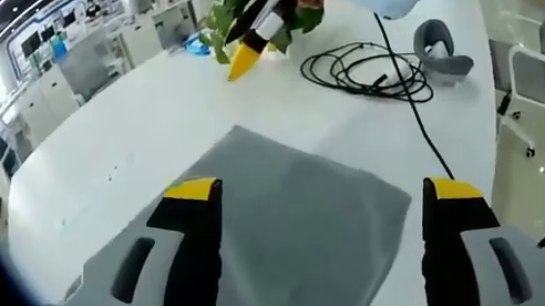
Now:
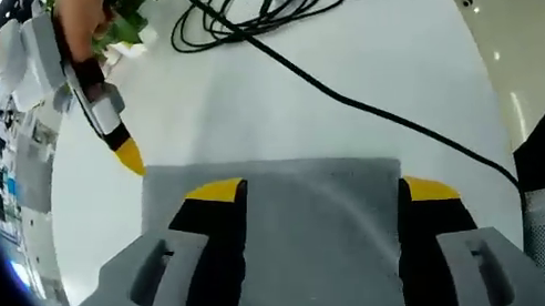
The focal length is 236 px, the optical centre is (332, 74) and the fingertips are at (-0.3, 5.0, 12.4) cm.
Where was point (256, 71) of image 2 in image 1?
[356, 115]
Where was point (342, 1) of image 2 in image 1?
[427, 101]
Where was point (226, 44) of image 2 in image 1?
[343, 91]
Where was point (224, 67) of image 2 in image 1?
[334, 104]
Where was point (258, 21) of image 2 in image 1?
[370, 88]
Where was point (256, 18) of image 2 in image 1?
[369, 85]
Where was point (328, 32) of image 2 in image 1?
[411, 115]
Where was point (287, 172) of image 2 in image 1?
[343, 173]
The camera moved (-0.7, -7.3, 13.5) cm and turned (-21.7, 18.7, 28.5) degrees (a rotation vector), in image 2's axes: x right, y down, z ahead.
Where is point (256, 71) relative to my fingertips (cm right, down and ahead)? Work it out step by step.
Same point in image 1: (356, 115)
Lens distortion: small
With the camera's turn undone = (356, 115) rotated by (21.7, -18.7, -28.5) degrees = (275, 30)
Parallax in y = 30 - 71 = -41 px
Pixels from centre = 30 - 74 = -44 px
Depth = (focal length * move down - pixels from centre * move ahead) / parallax = (236 * (-7.3) - (-44) * 13.5) / (-41) = (-1722.8 - (-594)) / (-41) = -1128.8 / (-41) = 27.5 cm
Right of the camera ~ -9.2 cm
Down from the camera ~ -0.4 cm
From the fingertips = (right, down, depth) - fingertips = (-9.2, -0.4, 27.5) - (-0.3, 5.0, 12.4) = (-8.9, -5.4, 15.1) cm
Between the fingers? no
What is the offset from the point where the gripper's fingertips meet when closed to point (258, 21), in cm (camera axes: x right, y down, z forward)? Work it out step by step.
Same point in image 1: (370, 88)
Lens distortion: too large to triangulate
Depth ~ 30.8 cm
Right of the camera ~ -10.2 cm
Down from the camera ~ -7.3 cm
From the fingertips = (right, down, depth) - fingertips = (-10.2, -7.3, 30.8) - (-0.3, 5.0, 12.4) = (-9.9, -12.3, 18.4) cm
Between the fingers? no
